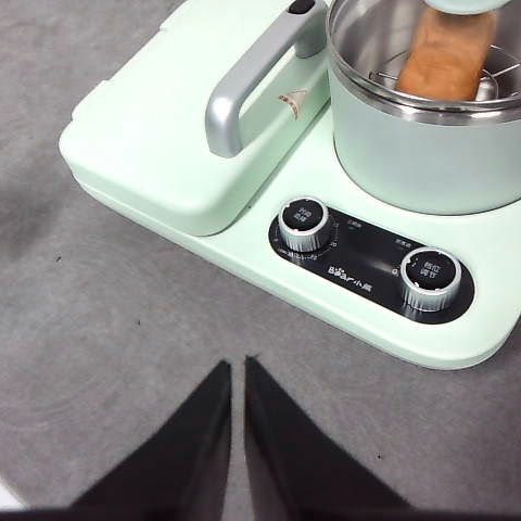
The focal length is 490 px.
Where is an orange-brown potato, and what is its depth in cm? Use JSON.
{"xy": [444, 54], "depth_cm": 28.6}
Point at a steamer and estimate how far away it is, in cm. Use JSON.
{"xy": [444, 152], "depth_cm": 27.3}
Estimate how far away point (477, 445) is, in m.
0.294
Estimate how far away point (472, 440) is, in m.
0.296
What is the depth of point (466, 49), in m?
0.283
